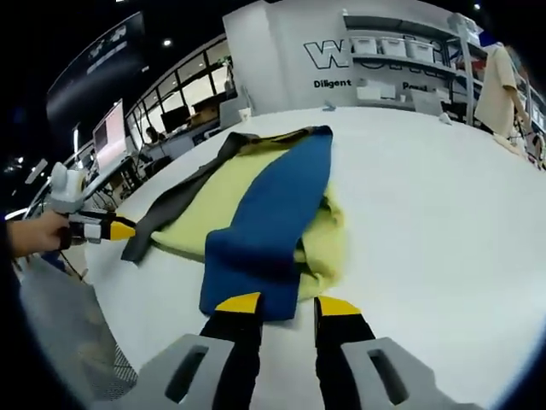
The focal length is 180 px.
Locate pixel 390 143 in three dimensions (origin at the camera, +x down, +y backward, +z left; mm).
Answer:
(-161, -343, -247)

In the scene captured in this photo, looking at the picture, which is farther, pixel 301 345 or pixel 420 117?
pixel 420 117

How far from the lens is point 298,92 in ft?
7.347

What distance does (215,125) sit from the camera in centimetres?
211.1

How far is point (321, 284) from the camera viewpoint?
0.446 ft

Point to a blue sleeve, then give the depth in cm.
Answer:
(273, 213), 17.3 cm

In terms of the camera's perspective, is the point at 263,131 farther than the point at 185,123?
No

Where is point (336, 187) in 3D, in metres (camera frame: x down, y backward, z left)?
(-0.037, -0.244, -0.075)

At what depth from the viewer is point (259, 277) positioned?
0.462ft

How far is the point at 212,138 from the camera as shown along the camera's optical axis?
0.755 meters

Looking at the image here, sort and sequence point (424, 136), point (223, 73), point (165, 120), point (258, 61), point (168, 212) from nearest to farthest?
point (168, 212) → point (424, 136) → point (258, 61) → point (165, 120) → point (223, 73)

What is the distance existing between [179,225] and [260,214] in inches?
6.05

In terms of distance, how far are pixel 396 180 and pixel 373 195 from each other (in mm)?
59

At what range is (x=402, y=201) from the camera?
0.194m

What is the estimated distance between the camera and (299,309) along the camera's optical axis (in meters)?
0.125

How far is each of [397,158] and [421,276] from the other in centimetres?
25.1

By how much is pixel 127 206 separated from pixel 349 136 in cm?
67.2

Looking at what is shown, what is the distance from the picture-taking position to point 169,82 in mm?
3009
